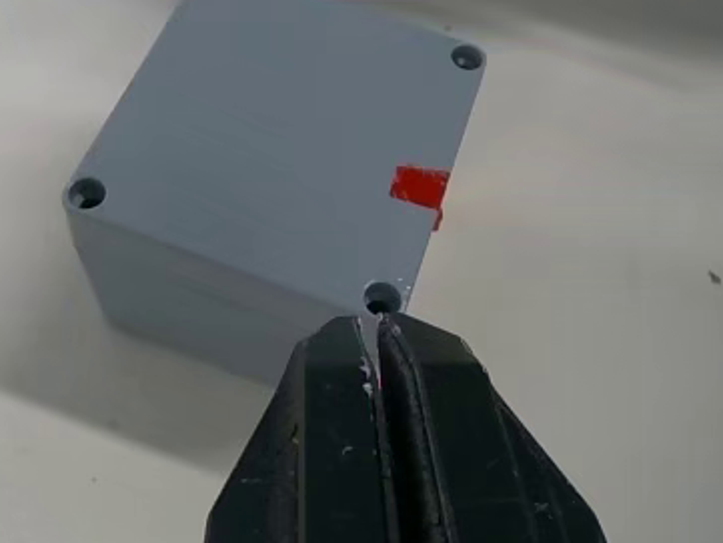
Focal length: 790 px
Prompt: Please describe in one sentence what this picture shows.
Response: A dark gripper with its jaws nearly closed is positioned over the corner of a grey box with a red mark on its top, which rests on a pale surface.

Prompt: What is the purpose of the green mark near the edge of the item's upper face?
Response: The mark near that edge is red, not green.

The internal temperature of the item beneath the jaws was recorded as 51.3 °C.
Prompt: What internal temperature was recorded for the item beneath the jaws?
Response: 51.3 °C

Prompt: what depth is the box at pixel (181, 299) at
Round it.
Response: ~17 centimeters

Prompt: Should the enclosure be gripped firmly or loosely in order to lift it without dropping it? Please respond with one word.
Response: Firmly

